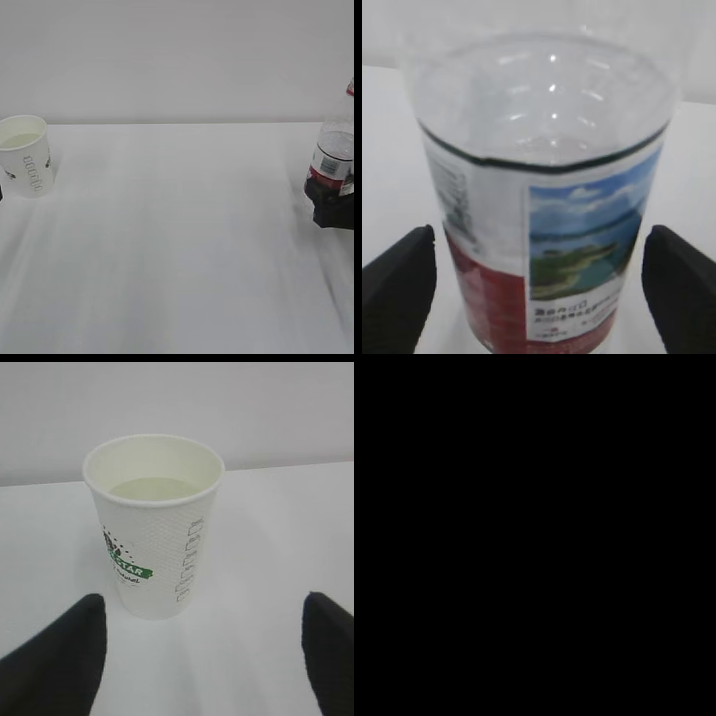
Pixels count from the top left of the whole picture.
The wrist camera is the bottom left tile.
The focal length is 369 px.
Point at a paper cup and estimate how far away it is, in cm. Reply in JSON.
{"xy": [154, 524], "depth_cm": 20.6}
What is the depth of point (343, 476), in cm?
47.6
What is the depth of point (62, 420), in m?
0.40
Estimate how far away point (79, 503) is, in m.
0.40
